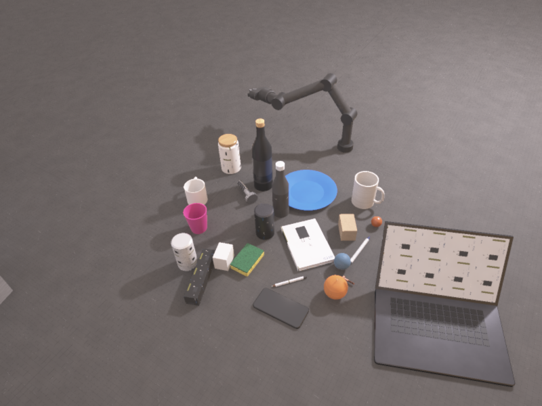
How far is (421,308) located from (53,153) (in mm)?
1643

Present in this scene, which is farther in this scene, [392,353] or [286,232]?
[286,232]

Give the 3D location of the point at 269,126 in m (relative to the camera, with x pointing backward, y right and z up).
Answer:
(-1.916, -0.005, 0.365)

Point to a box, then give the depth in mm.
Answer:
[200, 277], 1260 mm

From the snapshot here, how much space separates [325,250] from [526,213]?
0.764m

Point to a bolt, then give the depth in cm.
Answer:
[249,195], 151.4 cm

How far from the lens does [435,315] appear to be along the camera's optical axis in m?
1.175

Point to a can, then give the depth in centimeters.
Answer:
[184,252], 125.7 centimeters

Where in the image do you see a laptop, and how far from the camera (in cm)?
[442,302], 120.5 cm

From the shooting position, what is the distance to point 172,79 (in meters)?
2.274

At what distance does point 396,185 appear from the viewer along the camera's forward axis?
159.7 centimetres

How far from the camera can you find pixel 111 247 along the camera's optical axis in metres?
1.409

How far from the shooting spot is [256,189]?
1.601 metres

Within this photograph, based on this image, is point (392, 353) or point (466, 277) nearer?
point (392, 353)

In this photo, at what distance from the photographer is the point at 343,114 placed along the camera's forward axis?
1.642 m

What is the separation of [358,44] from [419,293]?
182.8 centimetres

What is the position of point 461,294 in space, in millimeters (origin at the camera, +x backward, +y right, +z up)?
(-1204, 567, -274)

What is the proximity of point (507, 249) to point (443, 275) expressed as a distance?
0.188 m

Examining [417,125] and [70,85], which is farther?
[70,85]

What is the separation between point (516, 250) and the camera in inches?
53.16

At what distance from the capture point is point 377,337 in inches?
44.58
